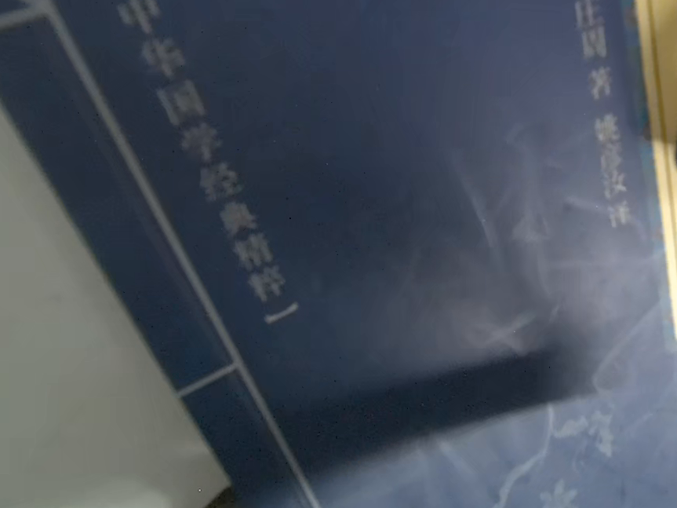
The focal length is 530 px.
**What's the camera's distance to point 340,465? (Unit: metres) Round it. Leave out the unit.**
0.11

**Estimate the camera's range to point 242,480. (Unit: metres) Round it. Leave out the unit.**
0.11

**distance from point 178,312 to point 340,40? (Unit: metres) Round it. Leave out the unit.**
0.05

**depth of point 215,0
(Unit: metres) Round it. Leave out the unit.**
0.07

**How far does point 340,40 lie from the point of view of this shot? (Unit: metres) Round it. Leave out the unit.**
0.08

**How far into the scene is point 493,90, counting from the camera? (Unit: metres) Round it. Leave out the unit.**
0.08

